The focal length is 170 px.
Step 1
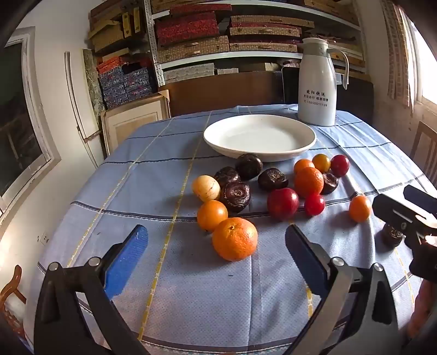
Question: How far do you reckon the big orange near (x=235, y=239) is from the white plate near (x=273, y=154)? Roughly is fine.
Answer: 16cm.

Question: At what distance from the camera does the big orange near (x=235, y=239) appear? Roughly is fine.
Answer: 15cm.

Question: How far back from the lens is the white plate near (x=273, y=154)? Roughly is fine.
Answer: 26cm.

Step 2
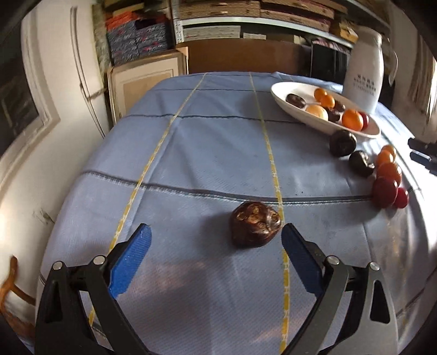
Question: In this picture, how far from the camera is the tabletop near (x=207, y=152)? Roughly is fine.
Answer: 22cm.

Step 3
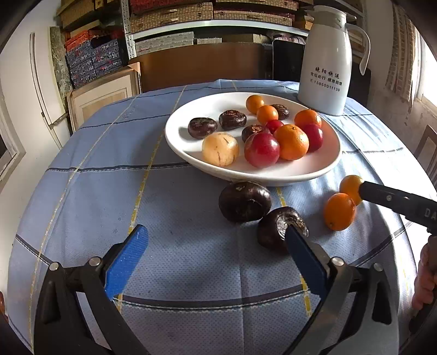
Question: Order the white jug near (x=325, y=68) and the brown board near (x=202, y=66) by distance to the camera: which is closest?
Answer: The white jug.

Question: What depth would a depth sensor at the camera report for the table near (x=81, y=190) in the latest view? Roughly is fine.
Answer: 19cm.

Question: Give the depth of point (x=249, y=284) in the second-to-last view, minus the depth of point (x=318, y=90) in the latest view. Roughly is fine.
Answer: -20cm.

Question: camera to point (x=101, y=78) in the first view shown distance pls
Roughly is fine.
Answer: 106cm.

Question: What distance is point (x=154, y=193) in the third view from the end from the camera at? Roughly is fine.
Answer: 28cm.

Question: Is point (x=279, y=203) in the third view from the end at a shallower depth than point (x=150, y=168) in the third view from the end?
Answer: Yes.

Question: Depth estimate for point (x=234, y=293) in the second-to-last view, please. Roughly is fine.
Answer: 11cm.

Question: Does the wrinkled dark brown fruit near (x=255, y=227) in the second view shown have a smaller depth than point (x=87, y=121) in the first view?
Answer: Yes.

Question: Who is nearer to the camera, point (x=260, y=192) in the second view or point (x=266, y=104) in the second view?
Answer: Point (x=260, y=192) in the second view.

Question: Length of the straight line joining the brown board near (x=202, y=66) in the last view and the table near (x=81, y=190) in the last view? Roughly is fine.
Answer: 103cm.

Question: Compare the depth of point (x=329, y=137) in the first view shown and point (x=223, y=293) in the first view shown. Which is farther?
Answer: Point (x=329, y=137) in the first view shown.

